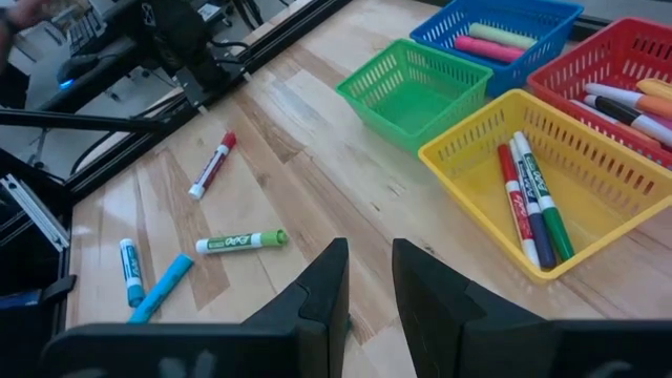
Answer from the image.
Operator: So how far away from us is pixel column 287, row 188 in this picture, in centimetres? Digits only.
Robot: 44.0
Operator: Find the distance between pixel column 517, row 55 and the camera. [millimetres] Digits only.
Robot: 394
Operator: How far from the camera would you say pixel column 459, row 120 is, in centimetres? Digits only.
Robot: 34.6
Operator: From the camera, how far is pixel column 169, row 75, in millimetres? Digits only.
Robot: 595
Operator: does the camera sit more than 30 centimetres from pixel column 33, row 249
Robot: Yes.
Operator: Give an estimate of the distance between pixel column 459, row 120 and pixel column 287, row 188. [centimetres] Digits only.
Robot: 22.2
